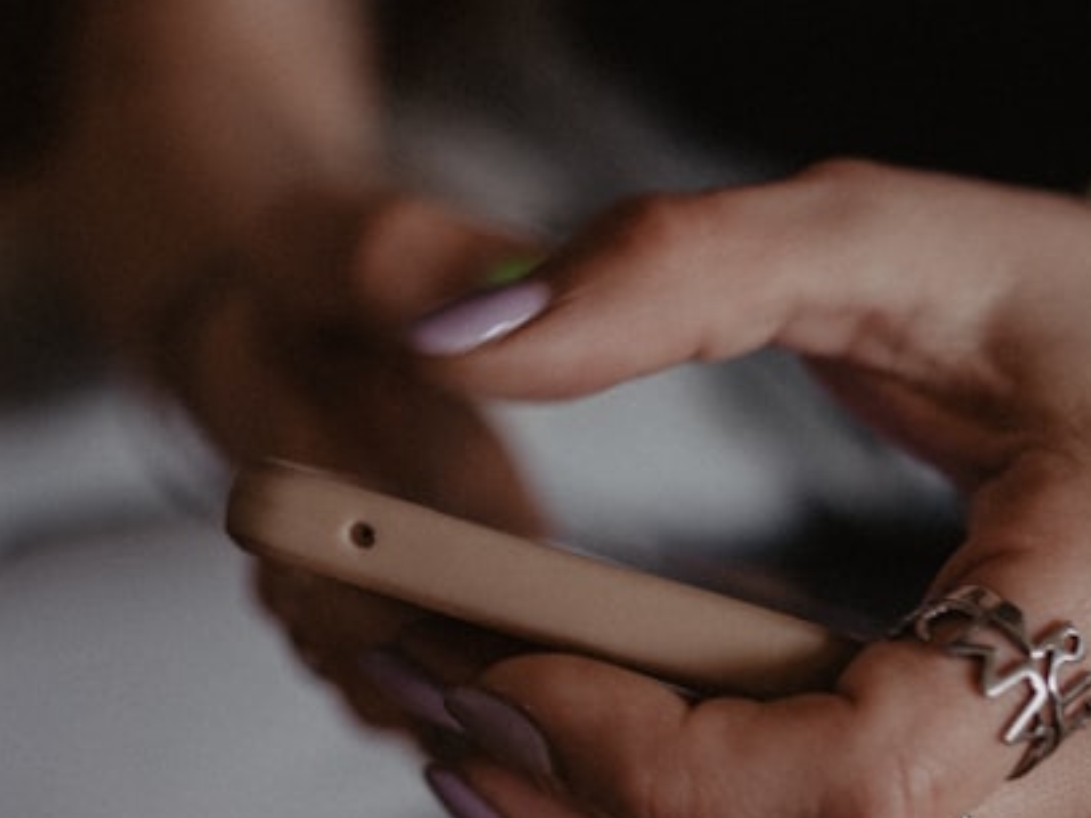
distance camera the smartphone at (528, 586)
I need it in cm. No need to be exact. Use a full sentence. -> The smartphone at (528, 586) has a depth from the camera of 34 cm.
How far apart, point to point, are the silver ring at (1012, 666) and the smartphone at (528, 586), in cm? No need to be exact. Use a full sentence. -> The direct distance between the silver ring at (1012, 666) and the smartphone at (528, 586) works out to 6 cm.
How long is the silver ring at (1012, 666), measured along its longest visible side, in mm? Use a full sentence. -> The span of the silver ring at (1012, 666) along its longest direction is 22 mm.
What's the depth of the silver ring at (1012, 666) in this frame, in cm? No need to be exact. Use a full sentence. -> The estimated depth of the silver ring at (1012, 666) from the camera is 34 cm.
